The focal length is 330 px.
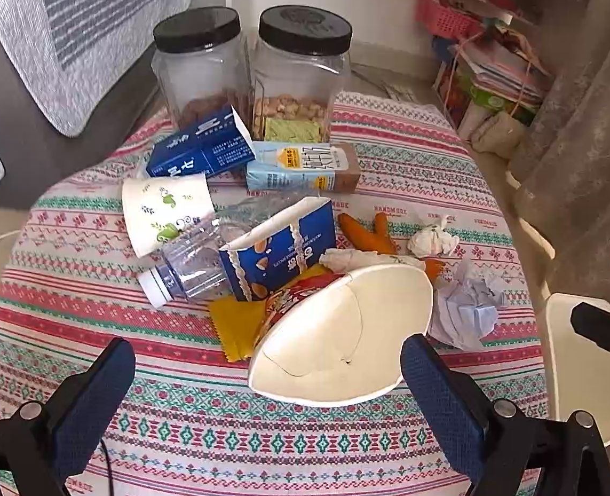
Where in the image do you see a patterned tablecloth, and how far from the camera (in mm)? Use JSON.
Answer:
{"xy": [264, 473], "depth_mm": 208}

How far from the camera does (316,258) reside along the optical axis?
11.57 inches

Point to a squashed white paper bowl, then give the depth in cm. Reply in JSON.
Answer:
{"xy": [344, 339], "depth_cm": 25.1}

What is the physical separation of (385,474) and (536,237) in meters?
0.824

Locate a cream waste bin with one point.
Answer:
(584, 366)

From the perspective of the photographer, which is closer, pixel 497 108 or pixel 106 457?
pixel 106 457

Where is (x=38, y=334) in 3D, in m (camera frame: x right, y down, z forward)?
(-0.245, 0.082, 0.223)

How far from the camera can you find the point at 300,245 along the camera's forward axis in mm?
273

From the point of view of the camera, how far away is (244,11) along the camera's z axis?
30.43 inches

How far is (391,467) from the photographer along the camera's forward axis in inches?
8.73

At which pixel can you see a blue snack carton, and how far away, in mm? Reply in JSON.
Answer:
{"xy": [280, 251], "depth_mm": 259}

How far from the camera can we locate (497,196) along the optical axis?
0.818 metres

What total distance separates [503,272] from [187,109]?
1.338 ft

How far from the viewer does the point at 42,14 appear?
0.869 feet

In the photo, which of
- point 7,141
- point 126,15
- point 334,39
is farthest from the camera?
point 126,15

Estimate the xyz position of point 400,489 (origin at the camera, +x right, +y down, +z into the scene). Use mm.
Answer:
(86, 199, 212)

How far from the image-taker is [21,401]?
0.611ft

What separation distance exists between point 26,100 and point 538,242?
115.1 cm

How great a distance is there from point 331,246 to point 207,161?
0.145 meters

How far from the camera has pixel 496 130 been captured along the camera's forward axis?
81.4 centimetres

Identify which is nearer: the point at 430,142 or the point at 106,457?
the point at 106,457

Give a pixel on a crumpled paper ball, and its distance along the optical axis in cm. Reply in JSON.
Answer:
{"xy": [467, 307], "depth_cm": 26.3}

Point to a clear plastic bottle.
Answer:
[189, 265]
